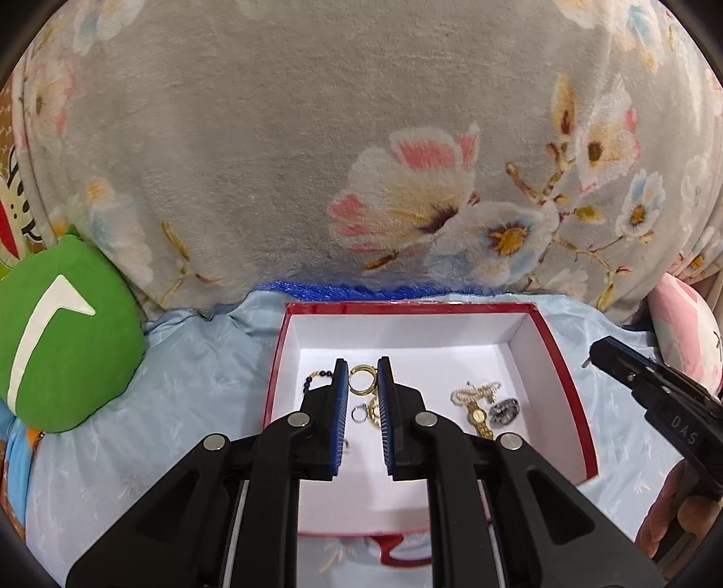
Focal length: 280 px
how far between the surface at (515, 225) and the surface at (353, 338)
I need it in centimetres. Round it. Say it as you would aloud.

Twenty-eight centimetres.

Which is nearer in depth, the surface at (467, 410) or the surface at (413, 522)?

The surface at (413, 522).

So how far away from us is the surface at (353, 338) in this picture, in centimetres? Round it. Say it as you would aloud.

Thirty-six centimetres.

